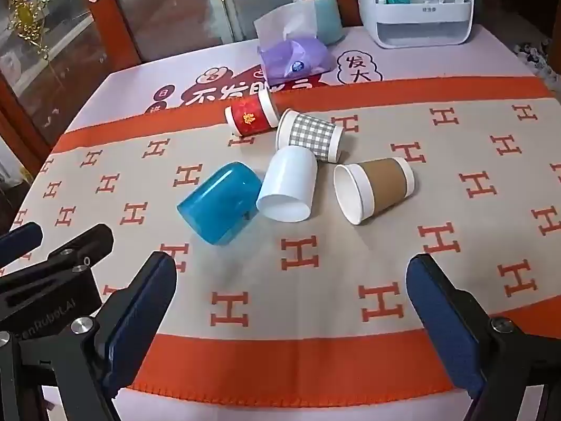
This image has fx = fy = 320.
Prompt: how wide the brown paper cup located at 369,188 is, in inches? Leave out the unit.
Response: 2.5

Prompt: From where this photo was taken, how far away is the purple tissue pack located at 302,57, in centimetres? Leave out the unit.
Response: 62.7

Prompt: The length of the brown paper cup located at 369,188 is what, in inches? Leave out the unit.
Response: 4.1

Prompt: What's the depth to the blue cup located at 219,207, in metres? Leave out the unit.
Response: 0.410

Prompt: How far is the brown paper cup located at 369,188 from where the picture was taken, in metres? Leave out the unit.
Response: 0.367

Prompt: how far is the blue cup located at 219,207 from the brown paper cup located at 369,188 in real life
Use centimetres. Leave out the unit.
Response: 18.9

